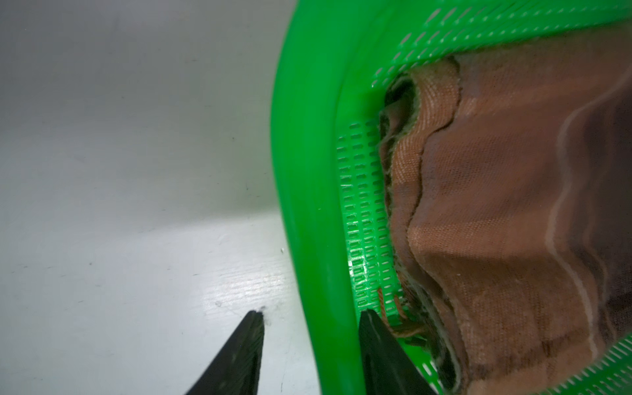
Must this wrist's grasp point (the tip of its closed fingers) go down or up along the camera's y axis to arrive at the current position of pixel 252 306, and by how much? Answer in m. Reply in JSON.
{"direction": "down", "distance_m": 0.025}

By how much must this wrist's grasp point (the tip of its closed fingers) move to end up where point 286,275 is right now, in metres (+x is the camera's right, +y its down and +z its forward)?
(-0.019, 0.005, 0.065)

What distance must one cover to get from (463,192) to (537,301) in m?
0.075

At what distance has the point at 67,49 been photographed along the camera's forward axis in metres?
0.115

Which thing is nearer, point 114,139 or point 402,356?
point 402,356

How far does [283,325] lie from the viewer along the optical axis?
166 mm

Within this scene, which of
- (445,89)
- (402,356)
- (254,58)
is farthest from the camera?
(254,58)

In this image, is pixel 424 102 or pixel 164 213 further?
pixel 164 213

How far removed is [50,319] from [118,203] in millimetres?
78

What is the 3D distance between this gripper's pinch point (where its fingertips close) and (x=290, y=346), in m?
0.097

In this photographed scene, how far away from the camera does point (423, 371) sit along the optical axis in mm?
153

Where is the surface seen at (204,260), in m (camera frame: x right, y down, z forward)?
(-0.072, 0.041, 0.146)

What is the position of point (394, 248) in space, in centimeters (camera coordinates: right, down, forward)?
(5.5, 3.4, 14.8)

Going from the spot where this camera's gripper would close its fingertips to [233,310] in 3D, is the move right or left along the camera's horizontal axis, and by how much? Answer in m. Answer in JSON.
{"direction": "left", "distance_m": 0.056}

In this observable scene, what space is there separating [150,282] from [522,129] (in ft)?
0.825

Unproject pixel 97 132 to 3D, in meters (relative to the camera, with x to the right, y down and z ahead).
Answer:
(-0.120, -0.032, 0.123)

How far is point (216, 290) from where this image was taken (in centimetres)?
15.1

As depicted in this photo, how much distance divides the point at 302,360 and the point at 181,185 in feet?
0.501

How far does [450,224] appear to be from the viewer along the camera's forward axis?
0.465 feet

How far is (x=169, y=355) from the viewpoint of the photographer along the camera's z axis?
15.1 centimetres

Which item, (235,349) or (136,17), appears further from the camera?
(136,17)

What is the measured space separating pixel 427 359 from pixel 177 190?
19.8 cm

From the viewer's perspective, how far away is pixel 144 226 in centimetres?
13.6

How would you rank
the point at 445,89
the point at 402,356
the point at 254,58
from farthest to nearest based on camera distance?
the point at 254,58, the point at 445,89, the point at 402,356

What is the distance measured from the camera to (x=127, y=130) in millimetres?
126

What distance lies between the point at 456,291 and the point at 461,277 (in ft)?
0.033

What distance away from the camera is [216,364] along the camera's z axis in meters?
0.065
